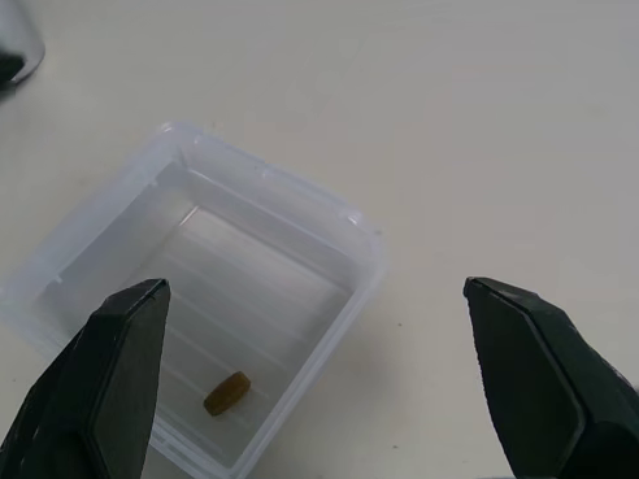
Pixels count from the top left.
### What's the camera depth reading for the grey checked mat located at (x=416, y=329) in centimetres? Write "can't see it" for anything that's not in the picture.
can't see it

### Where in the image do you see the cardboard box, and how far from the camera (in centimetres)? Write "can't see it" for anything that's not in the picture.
can't see it

